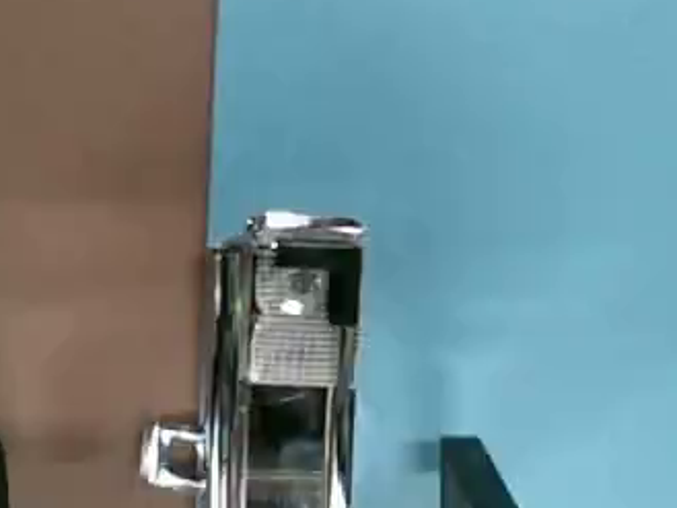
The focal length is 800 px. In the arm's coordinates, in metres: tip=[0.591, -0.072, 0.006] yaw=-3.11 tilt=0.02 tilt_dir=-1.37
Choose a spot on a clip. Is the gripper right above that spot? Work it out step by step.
Clip: at (289, 422)
Spot straight below the gripper: (230, 448)
Offset right in the picture ≈ 0.011 m
Offset up in the picture ≈ 0.009 m
Picture right, in the arm's axes = (cos(yaw), sin(yaw)) = (cos(-3.11), sin(-3.11)) = (-1.000, -0.032)
Picture up, in the arm's axes = (-sin(yaw), cos(yaw)) = (0.032, -1.000)
Move = offset right × picture right + offset up × picture up = 0.011 × (-1.000, -0.032) + 0.009 × (0.032, -1.000) = (-0.011, -0.009) m
New position = tip + move = (0.591, -0.072) + (-0.011, -0.009) = (0.580, -0.081) m
Distance to move = √((-0.011)² + (-0.009)²) = 0.014 m
Lined up (within 0.02 m)? 0.014 < 0.02, so yes
